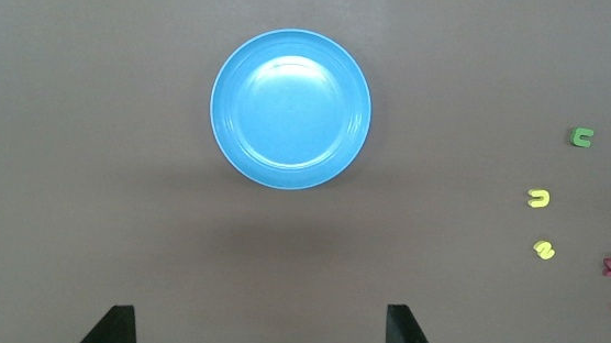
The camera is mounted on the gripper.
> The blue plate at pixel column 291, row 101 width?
roughly 19.5 cm
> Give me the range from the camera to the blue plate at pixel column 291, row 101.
roughly 53.6 cm
